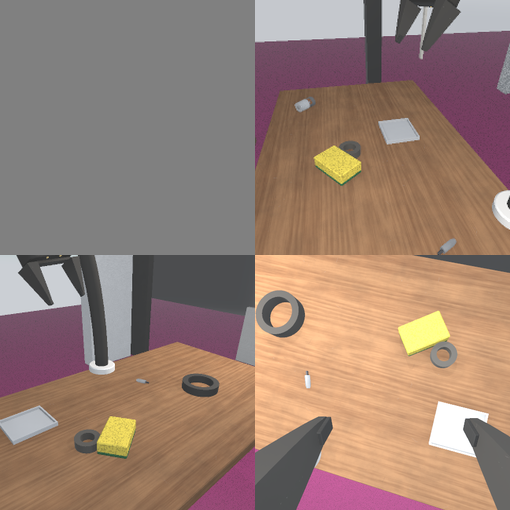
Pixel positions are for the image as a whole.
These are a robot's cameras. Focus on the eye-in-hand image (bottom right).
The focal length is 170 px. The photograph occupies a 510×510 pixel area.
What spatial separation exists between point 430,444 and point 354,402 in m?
0.20

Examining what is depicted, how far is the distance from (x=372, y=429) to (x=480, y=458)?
0.32 metres

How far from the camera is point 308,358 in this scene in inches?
16.92

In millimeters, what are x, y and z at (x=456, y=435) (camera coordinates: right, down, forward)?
(163, 116, 355)

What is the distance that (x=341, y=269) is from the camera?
435 mm

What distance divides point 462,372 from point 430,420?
132mm

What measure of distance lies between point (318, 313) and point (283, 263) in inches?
6.71

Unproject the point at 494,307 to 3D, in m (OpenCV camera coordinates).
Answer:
(0.258, -0.173, 0.365)

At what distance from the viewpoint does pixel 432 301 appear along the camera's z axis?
390mm

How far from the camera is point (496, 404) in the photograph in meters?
0.35

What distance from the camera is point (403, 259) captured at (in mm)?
410

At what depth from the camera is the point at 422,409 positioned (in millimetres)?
374

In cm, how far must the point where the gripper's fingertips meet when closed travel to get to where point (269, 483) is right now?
6.7

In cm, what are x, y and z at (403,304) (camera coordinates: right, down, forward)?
(5.3, -18.8, 40.1)

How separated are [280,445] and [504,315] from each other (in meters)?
0.47

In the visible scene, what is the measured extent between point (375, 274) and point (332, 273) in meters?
0.11

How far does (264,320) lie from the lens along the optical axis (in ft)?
1.42

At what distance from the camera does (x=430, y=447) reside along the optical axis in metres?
0.36

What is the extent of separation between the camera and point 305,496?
3.713ft
